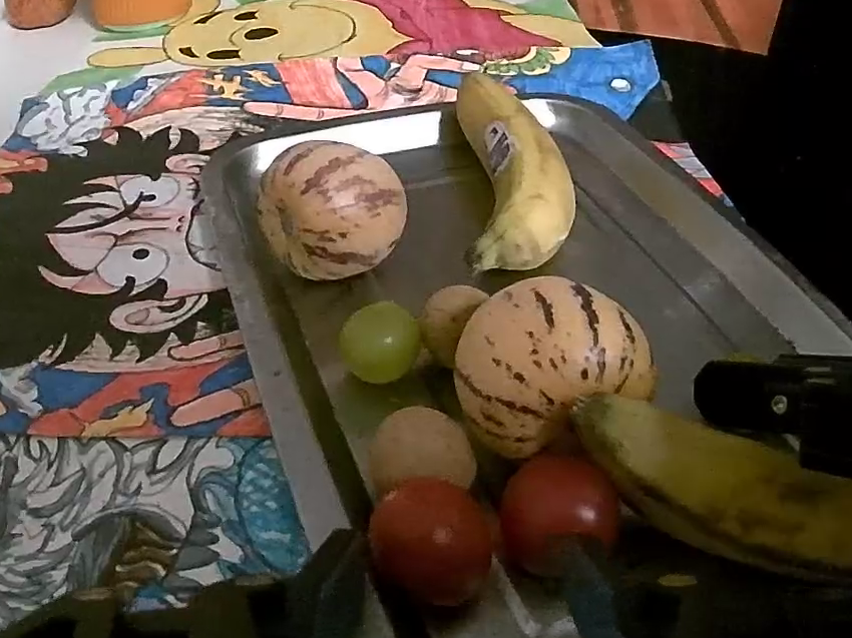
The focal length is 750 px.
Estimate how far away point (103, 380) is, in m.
0.223
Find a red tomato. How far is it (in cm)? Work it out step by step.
Position in the image: (432, 541)
Edge pixels: (378, 503), (486, 575)
Span in pixels = √((486 − 378)² + (575 − 503)²) = 130 px
Physical span ≈ 3.0 cm
Distance = focal length × physical span ÷ span in pixels = 750 × 3.0 ÷ 130 = 17.3 cm
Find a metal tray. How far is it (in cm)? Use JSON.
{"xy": [655, 242], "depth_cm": 30.4}
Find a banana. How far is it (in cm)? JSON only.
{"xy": [727, 496], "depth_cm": 17.6}
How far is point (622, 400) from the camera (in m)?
0.183
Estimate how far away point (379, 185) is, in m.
0.250
